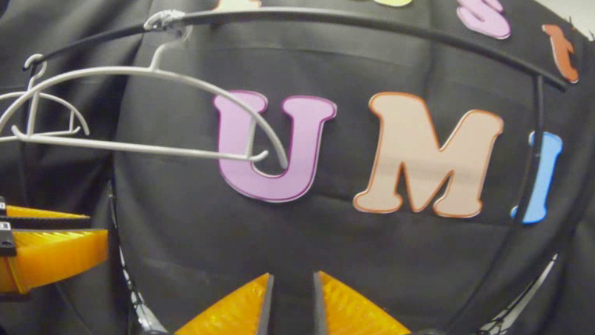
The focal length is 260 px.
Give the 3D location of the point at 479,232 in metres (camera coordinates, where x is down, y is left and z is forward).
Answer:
(0.196, -0.493, 0.523)

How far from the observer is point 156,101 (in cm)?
62.1

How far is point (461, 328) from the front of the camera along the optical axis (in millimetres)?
549

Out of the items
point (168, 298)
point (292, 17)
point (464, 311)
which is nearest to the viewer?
point (292, 17)

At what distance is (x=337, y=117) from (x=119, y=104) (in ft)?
2.180

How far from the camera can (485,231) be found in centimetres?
51.9

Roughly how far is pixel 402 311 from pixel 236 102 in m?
0.756

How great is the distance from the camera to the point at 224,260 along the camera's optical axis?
2.101 feet

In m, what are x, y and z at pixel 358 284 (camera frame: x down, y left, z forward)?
(0.361, -0.168, 0.601)

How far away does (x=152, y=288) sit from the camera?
67.6cm

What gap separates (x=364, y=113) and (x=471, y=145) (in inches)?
10.87

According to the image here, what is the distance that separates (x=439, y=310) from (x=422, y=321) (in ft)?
0.217

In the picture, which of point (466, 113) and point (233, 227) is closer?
point (466, 113)

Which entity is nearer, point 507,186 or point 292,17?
point 292,17

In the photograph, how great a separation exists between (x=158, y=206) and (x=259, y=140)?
38.1 centimetres

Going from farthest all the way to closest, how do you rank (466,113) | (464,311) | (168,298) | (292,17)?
(168,298)
(464,311)
(466,113)
(292,17)

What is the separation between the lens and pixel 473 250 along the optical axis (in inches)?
20.88

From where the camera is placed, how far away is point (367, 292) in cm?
59.8

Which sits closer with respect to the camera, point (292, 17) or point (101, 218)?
point (292, 17)

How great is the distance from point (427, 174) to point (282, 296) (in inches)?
21.28

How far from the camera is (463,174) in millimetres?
508

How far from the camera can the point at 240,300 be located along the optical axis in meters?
0.107

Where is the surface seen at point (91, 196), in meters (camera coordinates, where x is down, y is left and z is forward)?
(0.094, 0.624, 0.562)
